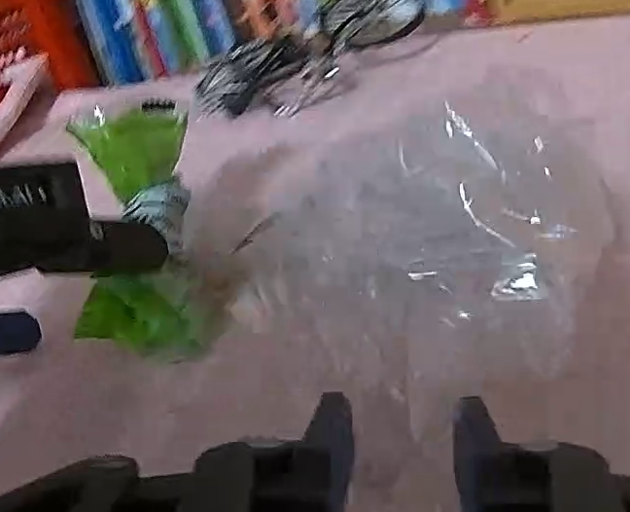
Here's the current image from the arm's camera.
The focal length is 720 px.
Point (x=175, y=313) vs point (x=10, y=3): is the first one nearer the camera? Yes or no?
Yes
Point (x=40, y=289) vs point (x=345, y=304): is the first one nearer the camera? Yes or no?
No
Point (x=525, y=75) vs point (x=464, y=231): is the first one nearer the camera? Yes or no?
No
